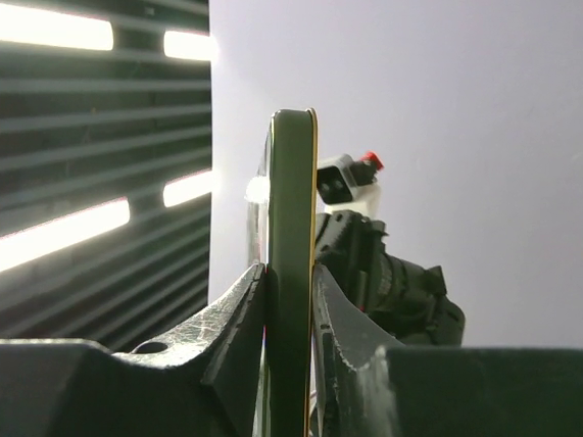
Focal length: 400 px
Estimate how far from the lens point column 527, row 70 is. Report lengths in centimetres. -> 60.3 centimetres
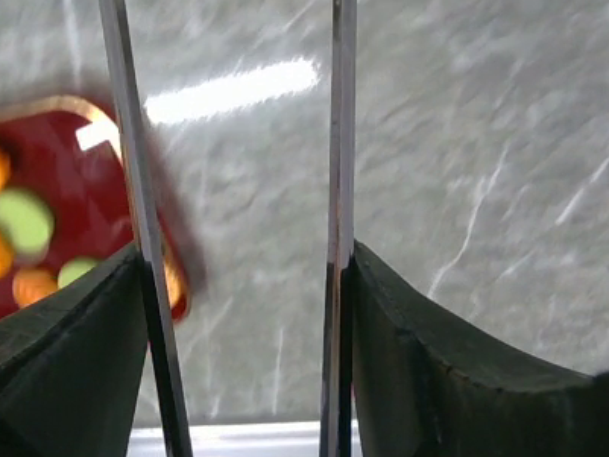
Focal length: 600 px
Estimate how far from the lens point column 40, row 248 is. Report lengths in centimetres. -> 38.6 centimetres
